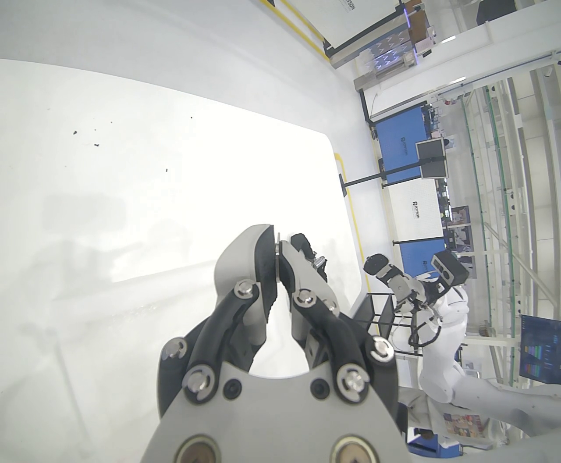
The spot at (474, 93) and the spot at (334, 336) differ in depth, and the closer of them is the spot at (334, 336).
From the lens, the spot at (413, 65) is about 3.33 m away.
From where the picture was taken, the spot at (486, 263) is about 3.78 m away.
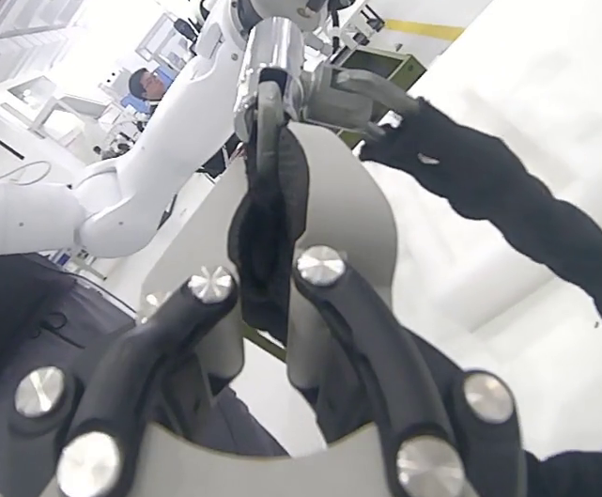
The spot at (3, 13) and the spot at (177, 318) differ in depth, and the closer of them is the spot at (177, 318).
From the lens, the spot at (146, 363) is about 0.07 m away.
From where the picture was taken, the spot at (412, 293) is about 0.46 m away.
